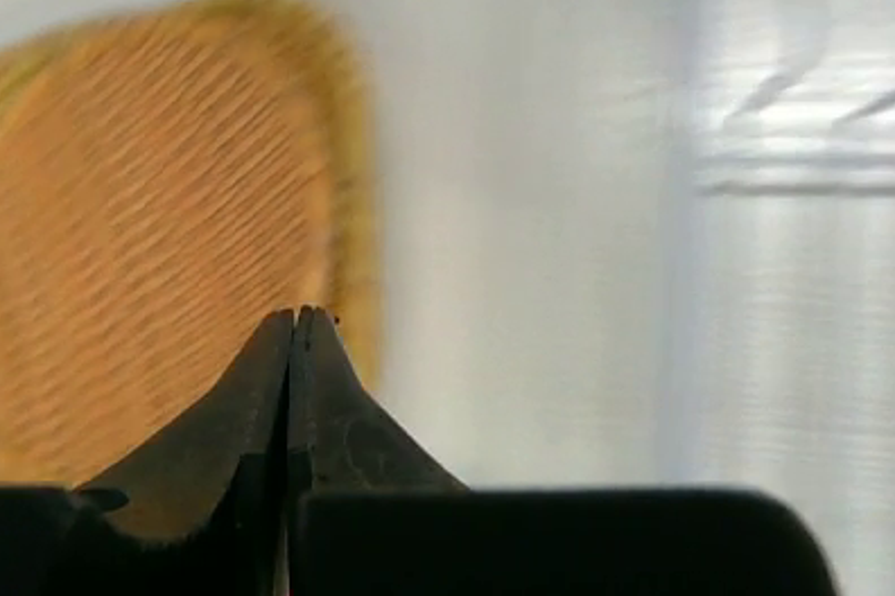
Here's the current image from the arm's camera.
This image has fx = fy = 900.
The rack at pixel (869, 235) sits 23.0 centimetres from the gripper's fingertips.
